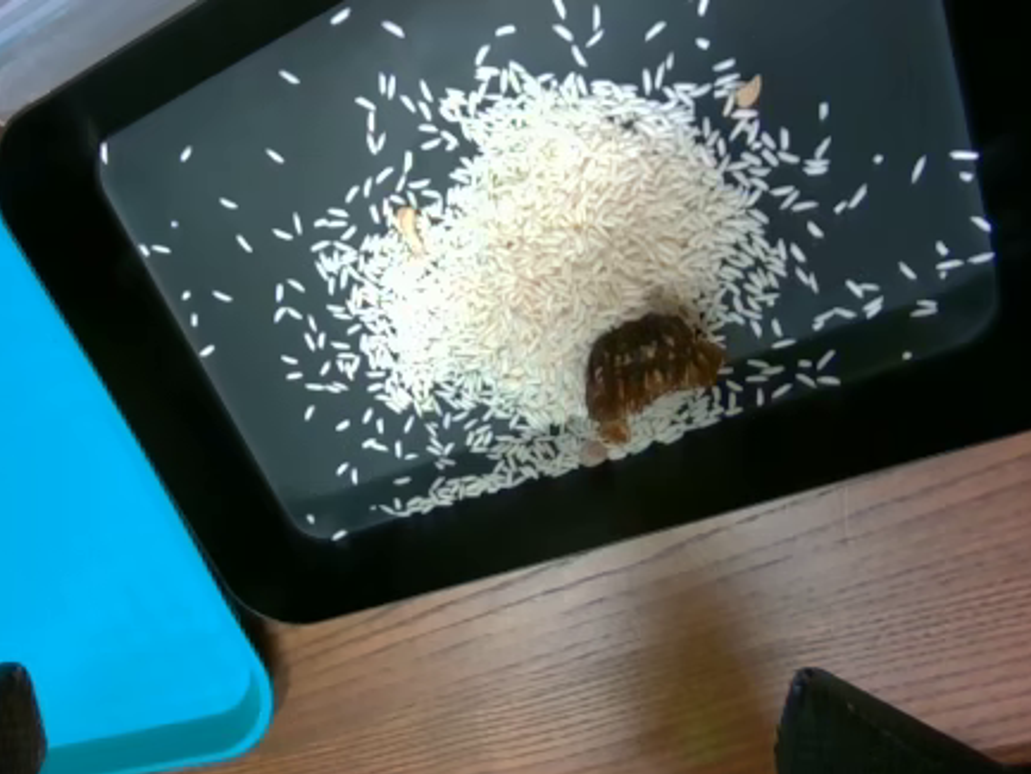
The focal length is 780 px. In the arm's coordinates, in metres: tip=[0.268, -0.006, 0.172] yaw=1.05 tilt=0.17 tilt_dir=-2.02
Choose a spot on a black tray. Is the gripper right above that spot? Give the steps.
Black tray: at (198, 144)
Where the gripper would land: (499, 308)
Error right in the picture ≈ -0.100 m
Error up in the picture ≈ 0.048 m
Picture right, in the arm's axes = (cos(yaw), sin(yaw)) = (cos(1.05), sin(1.05)) = (0.498, 0.867)
Picture up, in the arm's axes = (-sin(yaw), cos(yaw)) = (-0.867, 0.498)
Move = error right · picture right + error up · picture up = -0.100 · (0.498, 0.867) + 0.048 · (-0.867, 0.498) = (-0.091, -0.063) m
New position = tip + move = (0.268, -0.006) + (-0.091, -0.063) = (0.177, -0.069) m
Length of the move = √((-0.091)² + (-0.063)²) = 0.111 m
Lined up (within 0.02 m)? 0.111 ≥ 0.02, so no
